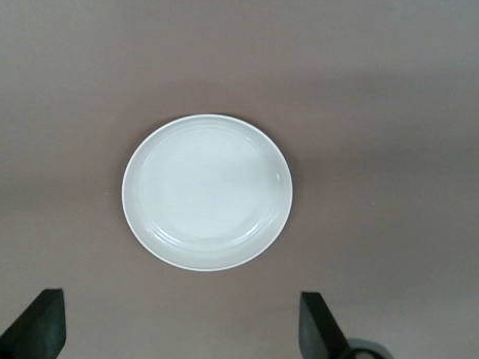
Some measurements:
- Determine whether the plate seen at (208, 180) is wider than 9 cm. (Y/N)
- Y
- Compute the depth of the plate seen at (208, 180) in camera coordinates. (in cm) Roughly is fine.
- I'd estimate 48 cm.
